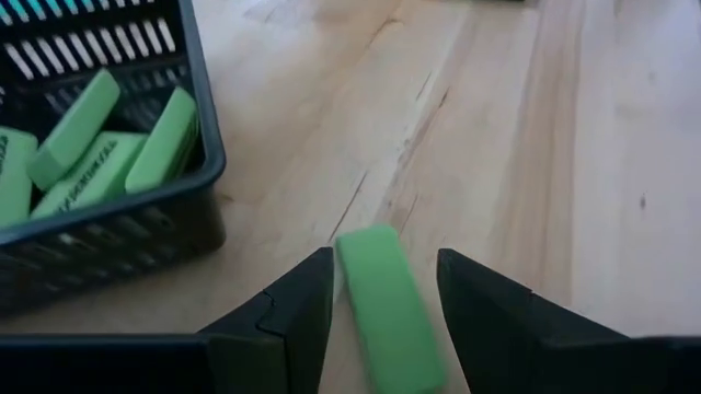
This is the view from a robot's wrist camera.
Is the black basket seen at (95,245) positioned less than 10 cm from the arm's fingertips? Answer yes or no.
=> yes
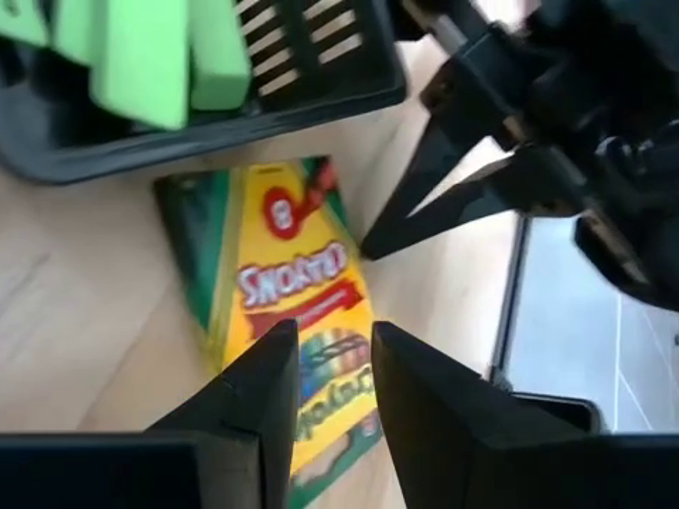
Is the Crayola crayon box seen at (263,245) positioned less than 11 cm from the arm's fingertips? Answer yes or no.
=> yes
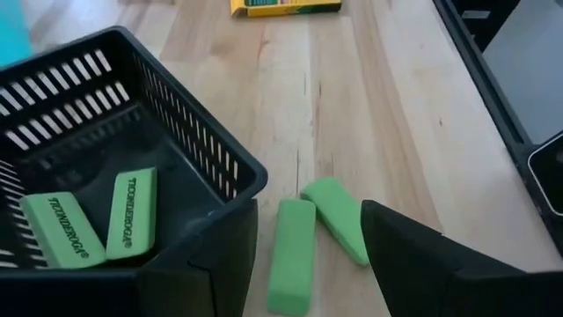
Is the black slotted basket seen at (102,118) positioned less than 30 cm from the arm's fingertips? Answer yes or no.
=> yes
